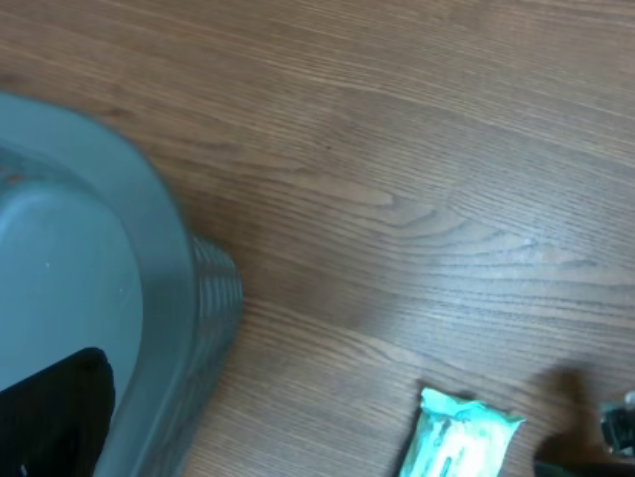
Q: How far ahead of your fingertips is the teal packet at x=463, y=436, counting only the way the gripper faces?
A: approximately 20.1 centimeters
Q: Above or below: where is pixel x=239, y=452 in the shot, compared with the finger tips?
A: below
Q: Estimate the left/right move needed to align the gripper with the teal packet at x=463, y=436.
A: right 7.5 centimeters
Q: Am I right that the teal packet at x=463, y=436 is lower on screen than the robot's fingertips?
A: yes
